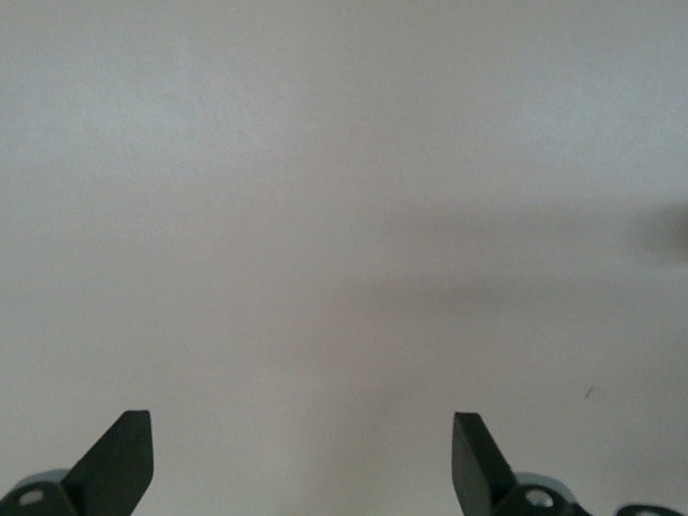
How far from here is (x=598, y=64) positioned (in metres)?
0.623

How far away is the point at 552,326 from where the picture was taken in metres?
0.687

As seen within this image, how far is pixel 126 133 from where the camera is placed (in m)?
0.611

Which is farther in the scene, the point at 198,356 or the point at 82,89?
the point at 198,356

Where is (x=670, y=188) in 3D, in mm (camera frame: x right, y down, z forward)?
(418, -90, 658)

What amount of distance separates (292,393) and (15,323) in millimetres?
371

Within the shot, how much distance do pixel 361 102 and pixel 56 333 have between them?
0.490m

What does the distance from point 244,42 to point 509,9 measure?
31.8 cm

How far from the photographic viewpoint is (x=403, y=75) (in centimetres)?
61.5

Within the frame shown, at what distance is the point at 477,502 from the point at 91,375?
0.660 metres

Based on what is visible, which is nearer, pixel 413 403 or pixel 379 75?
pixel 379 75

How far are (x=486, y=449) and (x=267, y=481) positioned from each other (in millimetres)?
654

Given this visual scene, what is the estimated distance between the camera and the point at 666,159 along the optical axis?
25.60 inches

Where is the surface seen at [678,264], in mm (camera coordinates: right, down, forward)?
(441, 9, 678)

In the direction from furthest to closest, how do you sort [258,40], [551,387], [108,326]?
1. [551,387]
2. [108,326]
3. [258,40]

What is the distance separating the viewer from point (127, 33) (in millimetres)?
589

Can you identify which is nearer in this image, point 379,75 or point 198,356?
point 379,75

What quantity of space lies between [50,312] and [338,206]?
0.395 meters

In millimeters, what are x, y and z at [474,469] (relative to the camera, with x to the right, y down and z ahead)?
(33, 53, 129)

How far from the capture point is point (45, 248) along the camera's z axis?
2.080 ft

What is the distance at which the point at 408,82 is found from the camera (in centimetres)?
61.7

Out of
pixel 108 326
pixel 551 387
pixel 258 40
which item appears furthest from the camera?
pixel 551 387

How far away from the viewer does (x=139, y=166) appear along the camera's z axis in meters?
0.620
